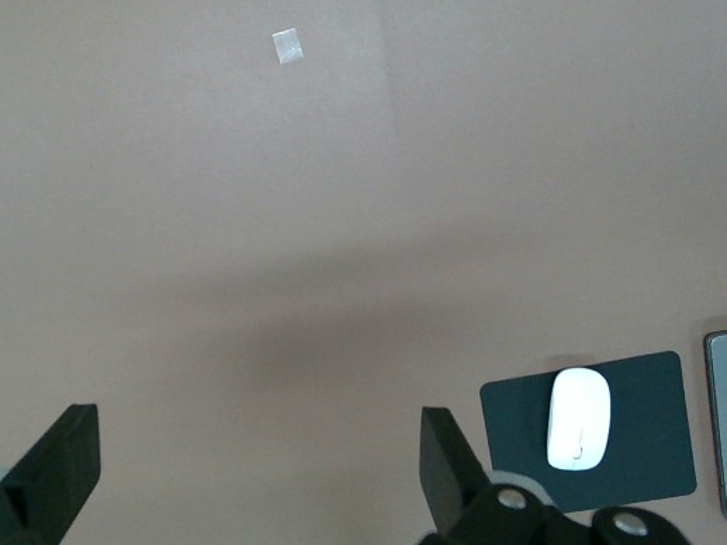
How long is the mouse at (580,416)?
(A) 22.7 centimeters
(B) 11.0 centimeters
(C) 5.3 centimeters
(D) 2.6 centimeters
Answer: (B) 11.0 centimeters
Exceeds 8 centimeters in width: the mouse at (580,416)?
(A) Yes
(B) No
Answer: (B) No
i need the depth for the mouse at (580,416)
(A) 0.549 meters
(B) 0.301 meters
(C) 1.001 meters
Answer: (A) 0.549 meters
